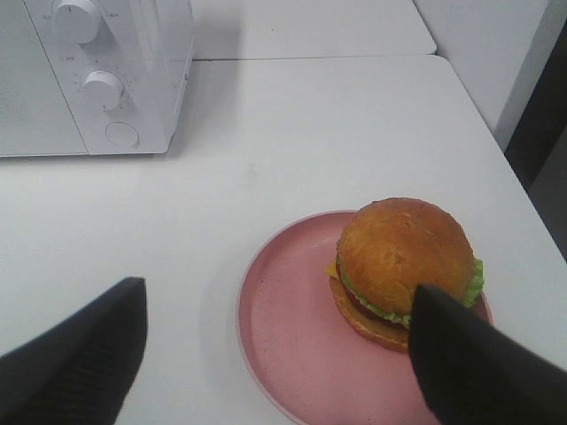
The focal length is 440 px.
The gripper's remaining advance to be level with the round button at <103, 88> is 35.2 cm.
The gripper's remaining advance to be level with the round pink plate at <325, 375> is 17.5 cm.
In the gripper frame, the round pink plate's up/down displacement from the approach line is 18.5 cm down.
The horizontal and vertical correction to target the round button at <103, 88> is 17.1 cm to the left and 1.4 cm up.
